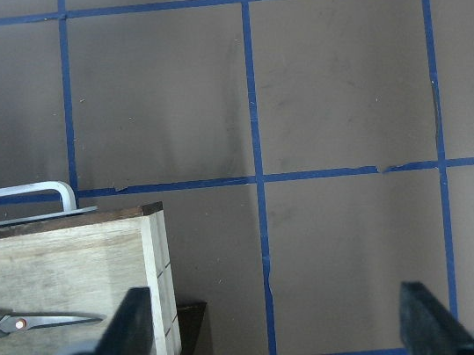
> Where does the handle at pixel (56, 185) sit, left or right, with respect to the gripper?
left
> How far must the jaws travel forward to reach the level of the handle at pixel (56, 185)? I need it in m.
approx. 0.221 m
